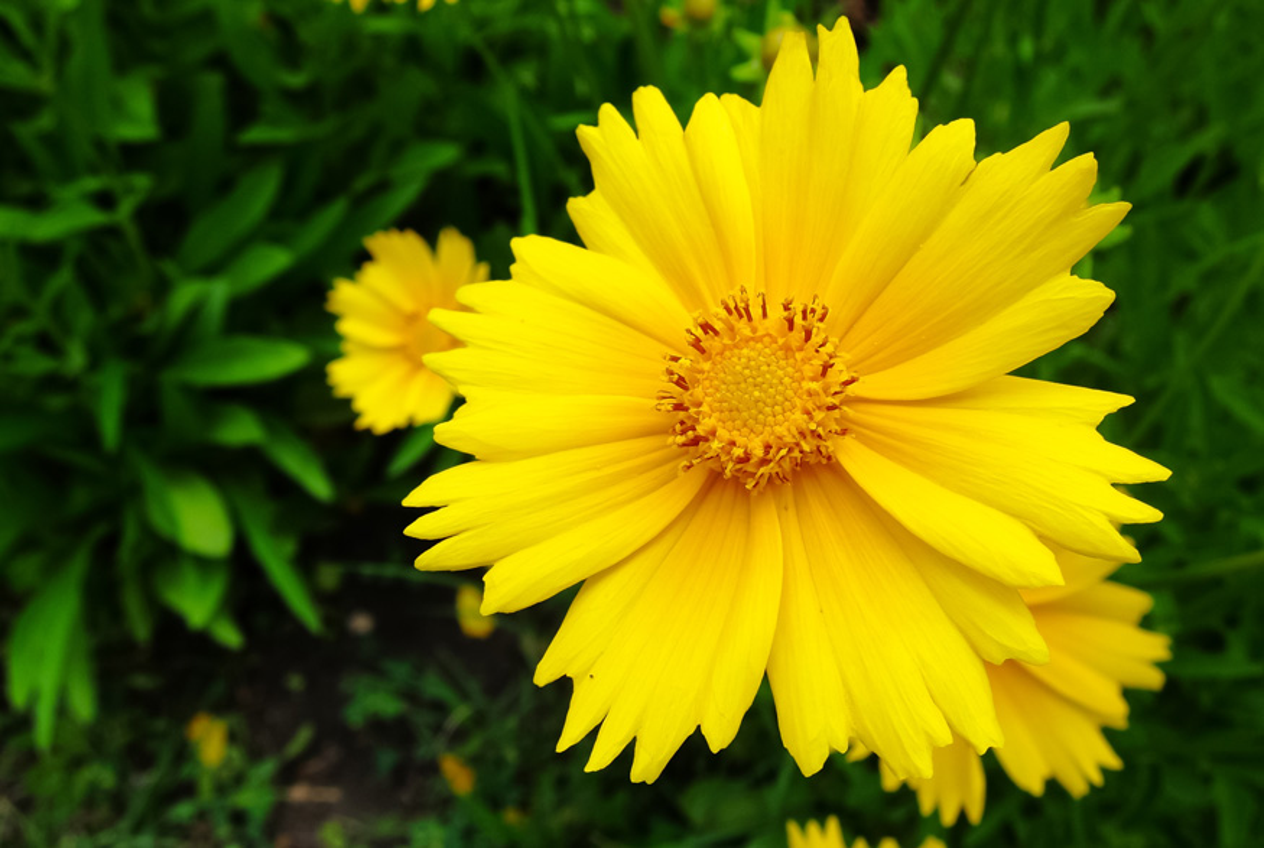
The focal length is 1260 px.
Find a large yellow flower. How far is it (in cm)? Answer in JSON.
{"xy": [786, 422], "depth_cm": 9.8}
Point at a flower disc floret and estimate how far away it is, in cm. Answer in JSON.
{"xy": [757, 389], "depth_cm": 10.0}
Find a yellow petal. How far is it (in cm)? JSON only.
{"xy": [1016, 467], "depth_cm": 9.0}
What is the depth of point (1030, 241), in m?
0.092
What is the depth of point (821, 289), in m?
0.102
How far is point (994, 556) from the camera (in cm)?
8.8
